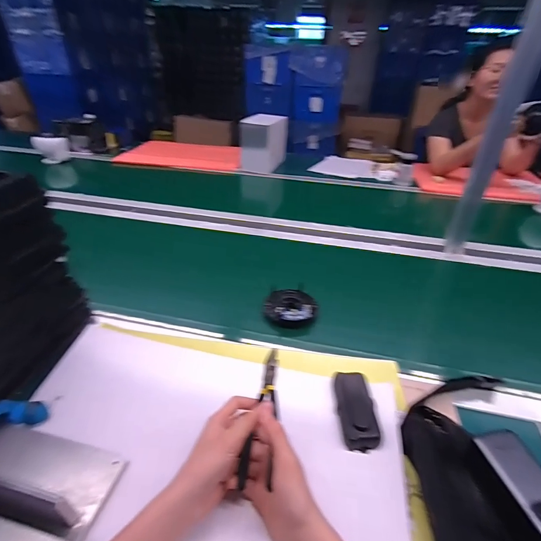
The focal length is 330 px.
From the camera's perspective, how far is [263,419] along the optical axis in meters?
0.33

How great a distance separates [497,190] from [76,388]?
5.028 feet

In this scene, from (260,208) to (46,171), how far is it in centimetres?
89.7

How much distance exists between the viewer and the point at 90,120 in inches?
62.06

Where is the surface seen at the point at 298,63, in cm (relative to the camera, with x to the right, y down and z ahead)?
(21.3, -158.9, 249.8)

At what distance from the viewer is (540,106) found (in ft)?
3.55

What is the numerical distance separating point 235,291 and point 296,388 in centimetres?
53.8

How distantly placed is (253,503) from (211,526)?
0.156ft

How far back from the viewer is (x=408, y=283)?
2.924ft

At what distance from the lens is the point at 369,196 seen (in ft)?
4.62

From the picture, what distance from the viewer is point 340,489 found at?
1.268 feet

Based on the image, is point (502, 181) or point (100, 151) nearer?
point (502, 181)

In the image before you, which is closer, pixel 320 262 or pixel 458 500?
pixel 458 500

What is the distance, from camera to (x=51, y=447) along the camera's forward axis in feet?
1.37

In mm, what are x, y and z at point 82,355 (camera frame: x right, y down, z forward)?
(-285, 129, 492)

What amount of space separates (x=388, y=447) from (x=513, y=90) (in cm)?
72.3

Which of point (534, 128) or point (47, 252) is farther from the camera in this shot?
point (534, 128)

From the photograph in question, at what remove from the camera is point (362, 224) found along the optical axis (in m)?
1.47

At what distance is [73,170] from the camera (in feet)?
4.85

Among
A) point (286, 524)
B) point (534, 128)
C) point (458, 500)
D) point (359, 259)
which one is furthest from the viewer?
point (534, 128)

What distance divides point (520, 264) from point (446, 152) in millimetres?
795

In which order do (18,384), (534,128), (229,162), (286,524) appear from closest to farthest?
1. (286,524)
2. (18,384)
3. (534,128)
4. (229,162)

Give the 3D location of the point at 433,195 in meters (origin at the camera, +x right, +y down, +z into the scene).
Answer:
(0.655, -0.302, 1.310)
